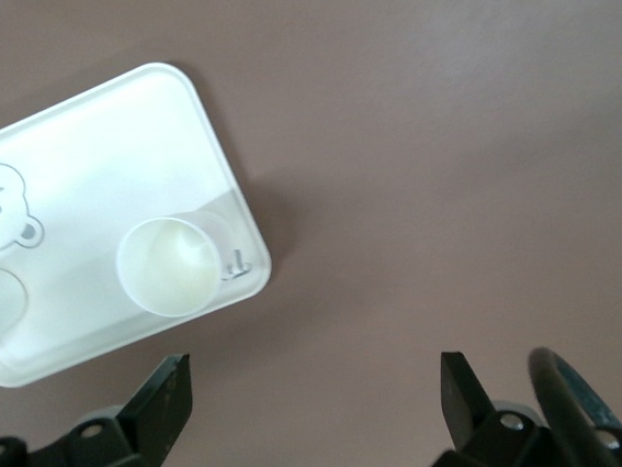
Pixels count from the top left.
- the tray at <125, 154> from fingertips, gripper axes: Left by 180 mm, up by 80 mm, forward by 223 mm
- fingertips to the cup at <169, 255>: 273 mm
